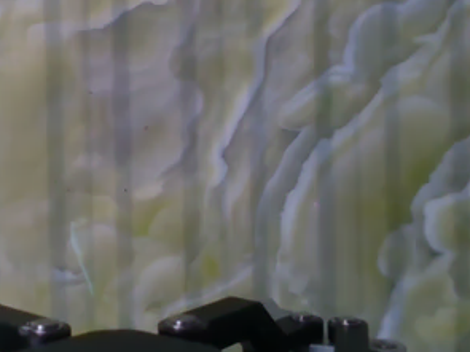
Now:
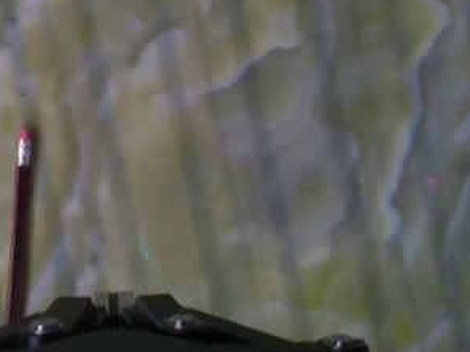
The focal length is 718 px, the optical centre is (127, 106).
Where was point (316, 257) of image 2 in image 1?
[149, 192]
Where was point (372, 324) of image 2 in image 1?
[185, 258]
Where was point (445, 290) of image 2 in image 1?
[254, 240]
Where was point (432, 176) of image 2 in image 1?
[262, 138]
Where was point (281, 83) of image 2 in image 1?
[146, 33]
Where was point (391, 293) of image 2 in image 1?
[207, 235]
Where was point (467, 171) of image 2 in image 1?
[292, 139]
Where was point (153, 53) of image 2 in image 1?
out of view
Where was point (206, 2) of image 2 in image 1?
out of view
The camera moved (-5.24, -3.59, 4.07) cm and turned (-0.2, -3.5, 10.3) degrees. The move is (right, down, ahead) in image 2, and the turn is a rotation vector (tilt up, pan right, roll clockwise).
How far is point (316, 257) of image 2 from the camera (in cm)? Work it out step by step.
Same point in image 1: (149, 192)
Lens distortion: small
Corrected for the turn = (149, 192) rotated by (0.2, 3.5, -10.3) degrees = (208, 181)
Parallax in x = 208 − 316 = -108 px
Pixels from centre = 208 − 127 = 81 px
Depth = (focal length × move right − pixels from centre × move ahead) ÷ parallax = (718 × (-5.24) − 81 × 4.07) ÷ (-108) = (-3762.32 − 329.67) ÷ (-108) = -4091.99 ÷ (-108) = 37.9 cm
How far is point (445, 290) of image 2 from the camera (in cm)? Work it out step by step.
Same point in image 1: (254, 240)
Lens distortion: small
Corrected for the turn = (254, 240) rotated by (0.2, 3.5, -10.3) degrees = (322, 210)
Parallax in x = 322 − 445 = -123 px
Pixels from centre = 322 − 127 = 195 px
Depth = (focal length × move right − pixels from centre × move ahead) ÷ parallax = (718 × (-5.24) − 195 × 4.07) ÷ (-123) = (-3762.32 − 793.65) ÷ (-123) = -4555.97 ÷ (-123) = 37.0 cm
